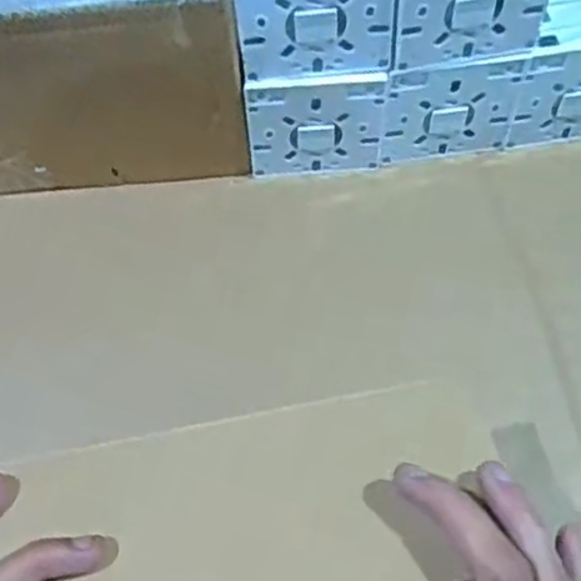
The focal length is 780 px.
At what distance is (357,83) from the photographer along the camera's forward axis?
1.528 ft

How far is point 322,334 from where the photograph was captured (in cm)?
48.9

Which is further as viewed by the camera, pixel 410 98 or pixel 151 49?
pixel 410 98

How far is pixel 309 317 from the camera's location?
49.3 cm

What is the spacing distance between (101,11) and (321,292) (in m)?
0.211

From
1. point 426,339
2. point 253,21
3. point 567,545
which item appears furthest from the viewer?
point 426,339

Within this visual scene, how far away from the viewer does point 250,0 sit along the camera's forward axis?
407mm

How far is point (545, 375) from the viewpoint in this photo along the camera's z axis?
1.482 ft

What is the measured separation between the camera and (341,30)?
0.431 meters

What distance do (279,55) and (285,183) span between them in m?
0.102

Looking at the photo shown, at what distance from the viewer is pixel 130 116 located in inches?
18.98

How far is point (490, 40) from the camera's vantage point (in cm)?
44.8

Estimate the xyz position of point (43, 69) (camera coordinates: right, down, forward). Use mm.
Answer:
(-141, -126, 441)

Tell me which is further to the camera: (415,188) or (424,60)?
(415,188)

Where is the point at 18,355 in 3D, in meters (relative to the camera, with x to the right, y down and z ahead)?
(-0.169, 0.040, 0.483)

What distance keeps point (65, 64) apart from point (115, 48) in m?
0.033

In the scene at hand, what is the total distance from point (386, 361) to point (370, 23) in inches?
7.85

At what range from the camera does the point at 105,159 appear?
1.686 feet

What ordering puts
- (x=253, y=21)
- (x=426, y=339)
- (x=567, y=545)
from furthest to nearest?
(x=426, y=339)
(x=253, y=21)
(x=567, y=545)

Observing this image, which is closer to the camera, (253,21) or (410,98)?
(253,21)

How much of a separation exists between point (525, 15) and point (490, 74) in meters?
0.042

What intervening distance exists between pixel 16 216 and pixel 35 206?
1.4 centimetres

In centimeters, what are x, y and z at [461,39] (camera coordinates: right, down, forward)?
(9.9, -14.5, 44.4)
